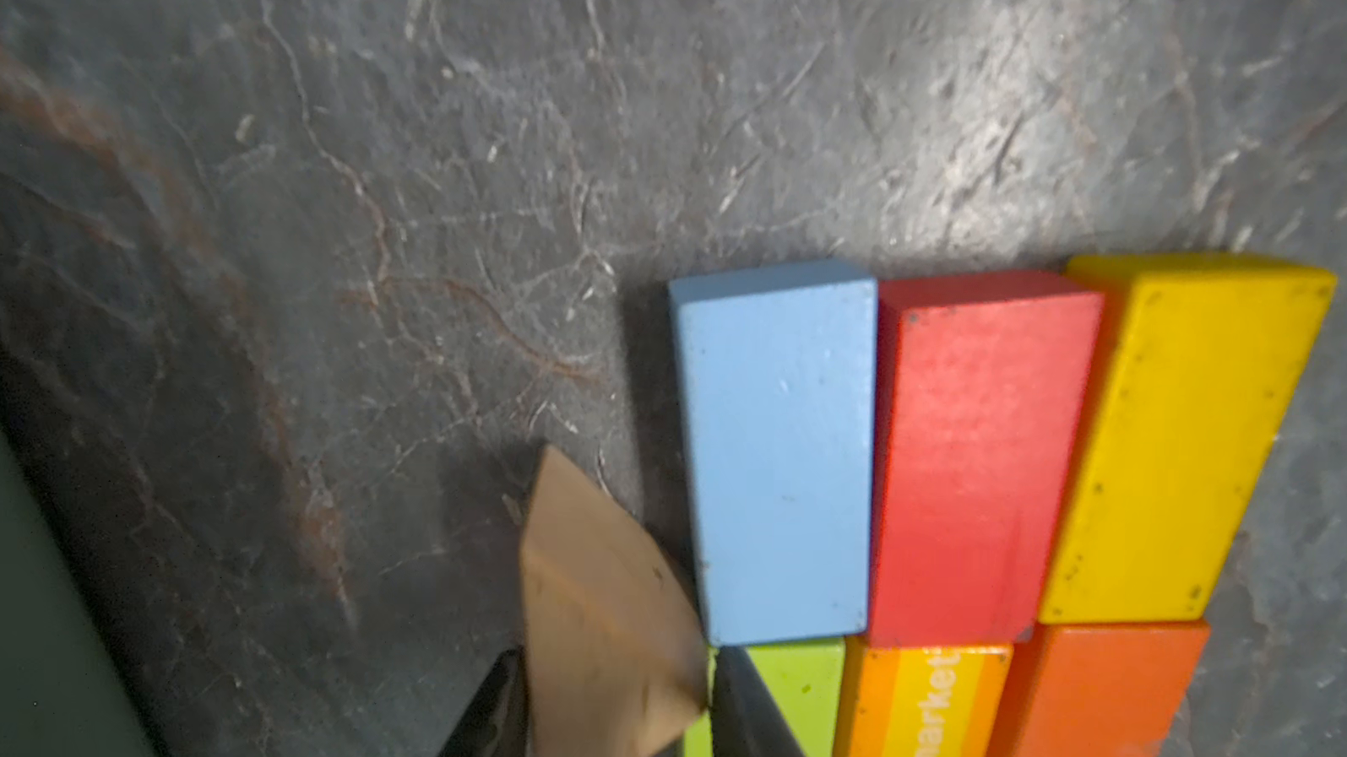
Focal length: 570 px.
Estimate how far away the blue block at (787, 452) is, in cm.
8.8
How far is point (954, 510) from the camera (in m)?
0.093
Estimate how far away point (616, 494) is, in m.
0.109
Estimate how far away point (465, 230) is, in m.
0.092
